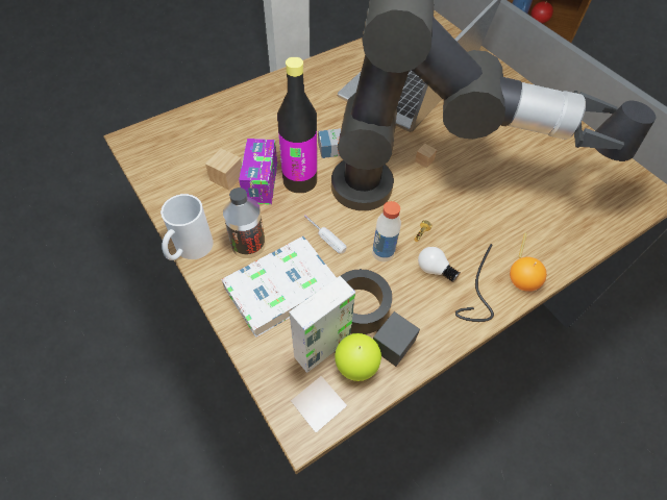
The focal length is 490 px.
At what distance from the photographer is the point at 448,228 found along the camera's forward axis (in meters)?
1.031

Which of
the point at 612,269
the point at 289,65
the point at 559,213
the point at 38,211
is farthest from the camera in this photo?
the point at 38,211

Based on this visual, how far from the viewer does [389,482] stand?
53.57 inches

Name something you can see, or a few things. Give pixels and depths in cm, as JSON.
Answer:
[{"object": "box", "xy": [321, 323], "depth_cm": 73.2}, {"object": "mug", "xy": [189, 234], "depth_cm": 90.8}, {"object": "bottle", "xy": [387, 232], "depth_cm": 90.0}]

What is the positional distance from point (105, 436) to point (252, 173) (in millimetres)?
937

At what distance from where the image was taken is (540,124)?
2.755 feet

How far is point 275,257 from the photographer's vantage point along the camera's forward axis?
943mm

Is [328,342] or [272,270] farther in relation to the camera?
[272,270]

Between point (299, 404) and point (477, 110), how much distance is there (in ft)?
1.877

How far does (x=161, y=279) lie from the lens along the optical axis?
169.8 cm

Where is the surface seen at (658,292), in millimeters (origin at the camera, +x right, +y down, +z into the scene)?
(1131, 147, 1718)

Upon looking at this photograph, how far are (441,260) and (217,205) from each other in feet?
1.576

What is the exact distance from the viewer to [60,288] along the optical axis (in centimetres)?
167.1

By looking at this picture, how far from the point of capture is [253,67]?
2.352 meters

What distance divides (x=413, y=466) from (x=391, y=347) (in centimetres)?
72.6

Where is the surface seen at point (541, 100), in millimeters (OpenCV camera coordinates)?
(347, -250, 823)

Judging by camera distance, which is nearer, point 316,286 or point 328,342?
point 328,342

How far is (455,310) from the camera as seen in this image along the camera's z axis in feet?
3.017
